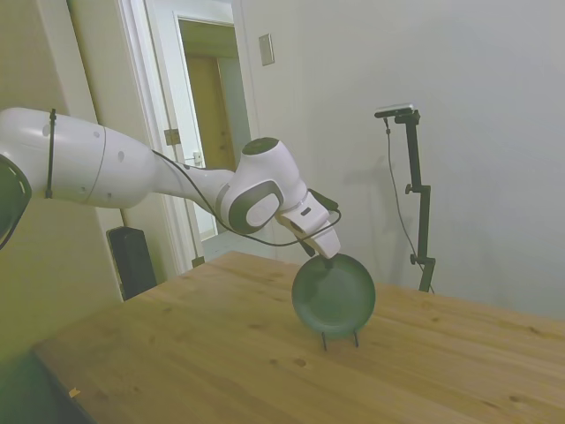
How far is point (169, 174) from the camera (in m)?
0.61
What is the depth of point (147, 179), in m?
0.49
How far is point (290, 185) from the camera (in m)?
0.64
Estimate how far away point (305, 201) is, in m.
0.68
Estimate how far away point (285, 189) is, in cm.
63.8
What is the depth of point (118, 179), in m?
0.45
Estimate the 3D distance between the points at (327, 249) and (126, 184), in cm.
38.2
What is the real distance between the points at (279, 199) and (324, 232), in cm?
11.5
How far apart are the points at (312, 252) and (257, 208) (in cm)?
29.8
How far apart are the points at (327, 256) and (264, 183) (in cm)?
19.8
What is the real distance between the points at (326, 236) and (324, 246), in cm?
2.1
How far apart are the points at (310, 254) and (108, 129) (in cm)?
53.6
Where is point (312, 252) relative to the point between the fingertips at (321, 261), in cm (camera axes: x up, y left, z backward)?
1.9, 1.9, -2.1
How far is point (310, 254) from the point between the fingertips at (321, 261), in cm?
3.5
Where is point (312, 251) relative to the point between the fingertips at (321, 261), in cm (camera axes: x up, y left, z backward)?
2.1, 1.9, -2.0
